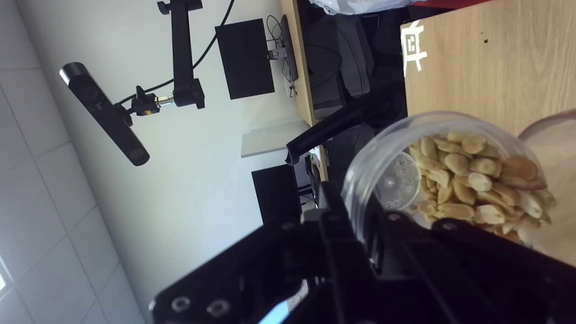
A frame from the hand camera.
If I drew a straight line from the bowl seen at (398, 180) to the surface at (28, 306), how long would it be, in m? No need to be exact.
3.1
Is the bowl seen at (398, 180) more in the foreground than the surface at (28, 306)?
yes
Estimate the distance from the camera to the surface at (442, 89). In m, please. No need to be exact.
0.7
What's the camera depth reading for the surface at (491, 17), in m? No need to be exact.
0.5
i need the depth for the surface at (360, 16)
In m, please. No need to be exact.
1.5
